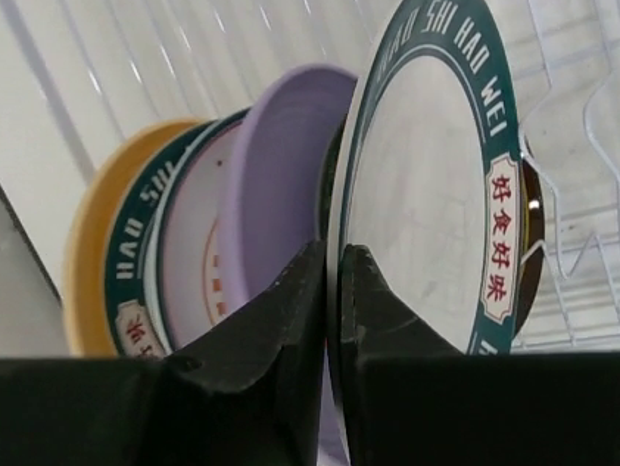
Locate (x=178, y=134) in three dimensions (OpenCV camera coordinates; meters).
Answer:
(-0.068, -0.052, 0.305)

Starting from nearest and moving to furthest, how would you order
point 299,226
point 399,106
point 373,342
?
point 373,342
point 399,106
point 299,226

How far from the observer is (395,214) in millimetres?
228

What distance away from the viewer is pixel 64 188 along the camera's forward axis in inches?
20.05

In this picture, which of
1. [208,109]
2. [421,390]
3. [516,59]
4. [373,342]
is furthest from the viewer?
[208,109]

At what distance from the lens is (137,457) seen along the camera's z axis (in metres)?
0.036

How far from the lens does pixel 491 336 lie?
26.6 centimetres

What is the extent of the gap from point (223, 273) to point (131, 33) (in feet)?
0.909

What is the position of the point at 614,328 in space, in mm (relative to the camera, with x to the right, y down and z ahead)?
(196, 61, 359)

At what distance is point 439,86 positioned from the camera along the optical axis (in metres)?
0.232

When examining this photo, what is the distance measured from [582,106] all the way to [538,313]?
14.0 centimetres

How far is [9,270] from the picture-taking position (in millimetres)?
625

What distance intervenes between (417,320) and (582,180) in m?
0.282

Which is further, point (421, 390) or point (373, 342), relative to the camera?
point (373, 342)

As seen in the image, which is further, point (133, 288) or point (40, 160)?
point (40, 160)

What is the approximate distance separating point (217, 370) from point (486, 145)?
209 mm

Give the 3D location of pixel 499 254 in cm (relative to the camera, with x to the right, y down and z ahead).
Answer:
(8.9, 1.0, 26.5)

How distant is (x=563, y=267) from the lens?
357 mm

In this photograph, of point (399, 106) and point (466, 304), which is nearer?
point (399, 106)

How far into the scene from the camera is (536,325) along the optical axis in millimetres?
379

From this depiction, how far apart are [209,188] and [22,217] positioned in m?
0.335

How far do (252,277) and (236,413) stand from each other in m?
0.163

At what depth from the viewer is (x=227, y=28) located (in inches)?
15.15
